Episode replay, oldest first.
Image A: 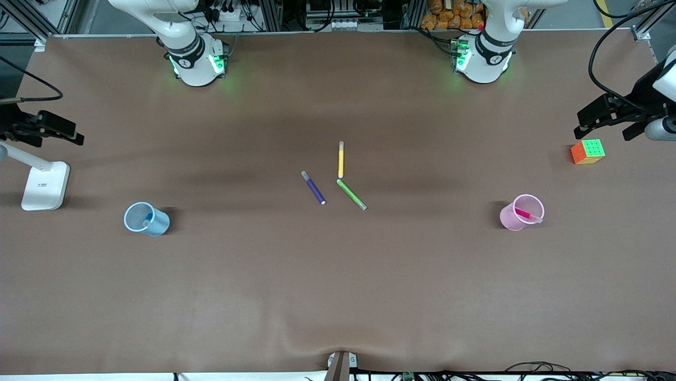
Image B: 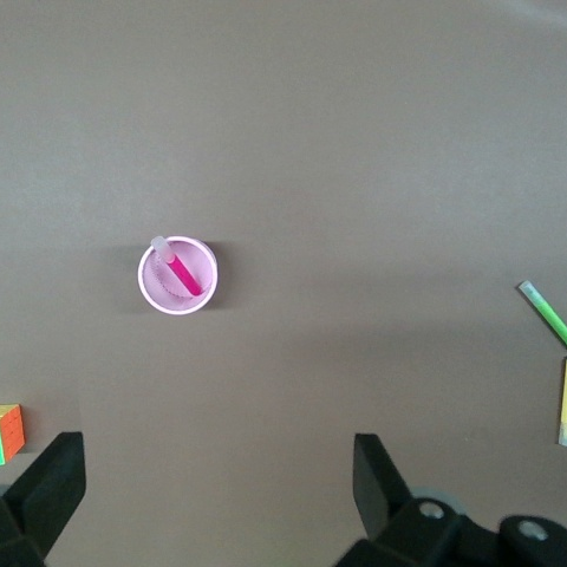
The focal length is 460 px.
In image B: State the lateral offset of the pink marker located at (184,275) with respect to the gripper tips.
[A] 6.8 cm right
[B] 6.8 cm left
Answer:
B
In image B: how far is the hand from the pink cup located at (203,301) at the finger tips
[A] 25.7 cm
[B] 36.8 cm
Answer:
B
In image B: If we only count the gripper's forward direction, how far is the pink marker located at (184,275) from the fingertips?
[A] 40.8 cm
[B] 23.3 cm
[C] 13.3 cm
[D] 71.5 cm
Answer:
A
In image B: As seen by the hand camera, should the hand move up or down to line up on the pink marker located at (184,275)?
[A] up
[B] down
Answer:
A
